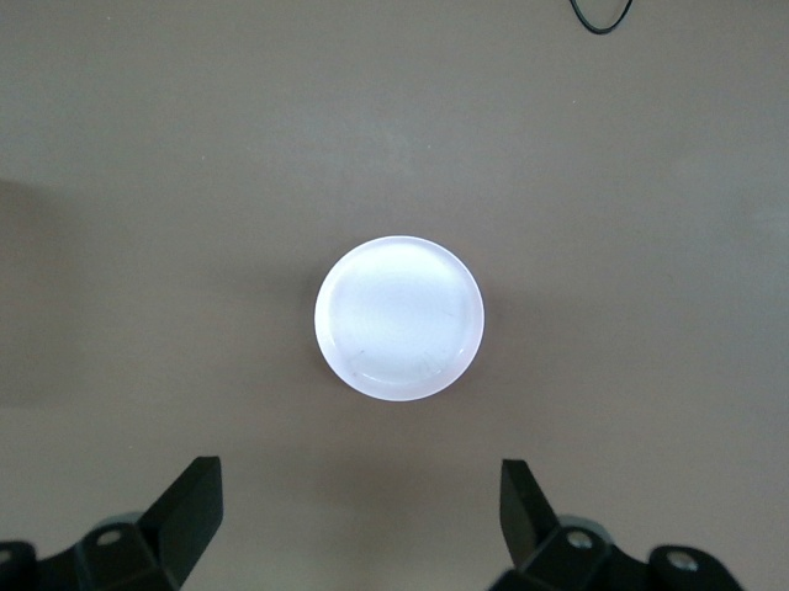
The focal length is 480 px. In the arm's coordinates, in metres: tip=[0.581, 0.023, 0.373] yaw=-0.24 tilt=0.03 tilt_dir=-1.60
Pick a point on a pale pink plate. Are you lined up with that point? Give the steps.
Pale pink plate: pixel (398, 319)
Spot straight below the gripper: (382, 302)
Error right in the image: about 0.018 m
Error up in the image: about -0.019 m
Image right, in the arm's axes = (cos(yaw), sin(yaw)) = (cos(-0.24), sin(-0.24)) = (0.971, -0.238)
Image up, in the arm's axes = (-sin(yaw), cos(yaw)) = (0.238, 0.971)
Move = error right * image right + error up * image up = 0.018 * (0.971, -0.238) + (-0.019) * (0.238, 0.971) = (0.013, -0.023) m
Goal = tip + move = (0.581, 0.023) + (0.013, -0.023) = (0.594, 0.000) m
Length of the move = sqrt(0.013^2 + (-0.023)^2) = 0.026 m
Lined up (within 0.02 m)? 0.026 >= 0.02, so no
